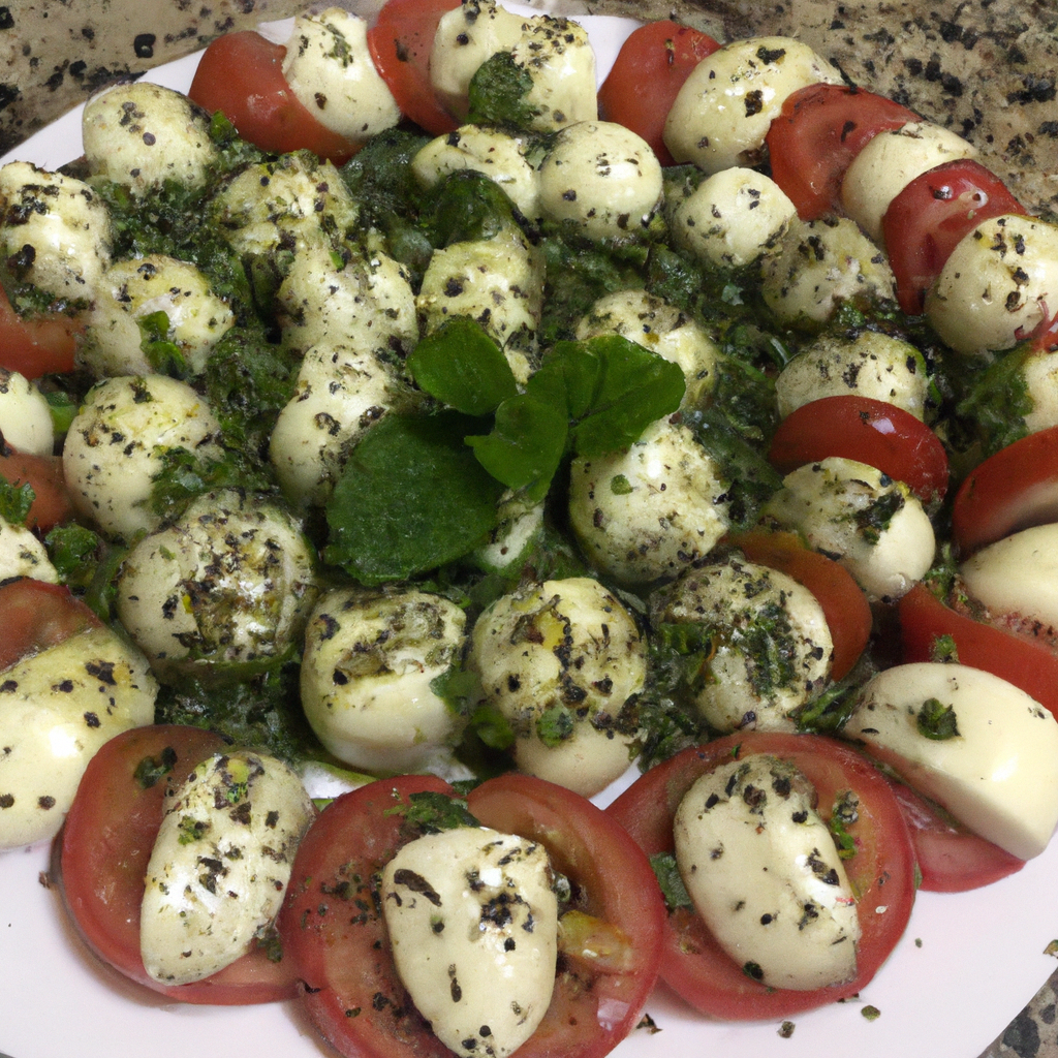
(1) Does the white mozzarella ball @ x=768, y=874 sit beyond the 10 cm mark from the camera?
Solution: yep
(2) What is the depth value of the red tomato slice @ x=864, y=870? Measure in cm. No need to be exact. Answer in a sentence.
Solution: The z-distance from the camera to the red tomato slice @ x=864, y=870 is 29 cm.
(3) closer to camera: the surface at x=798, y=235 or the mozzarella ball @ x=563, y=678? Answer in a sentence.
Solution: Comparing the surface at x=798, y=235 and the mozzarella ball @ x=563, y=678, the smaller distance from the camera belongs to the mozzarella ball @ x=563, y=678.
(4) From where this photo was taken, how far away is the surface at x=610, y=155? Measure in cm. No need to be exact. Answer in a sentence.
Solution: The surface at x=610, y=155 is at a depth of 35 cm.
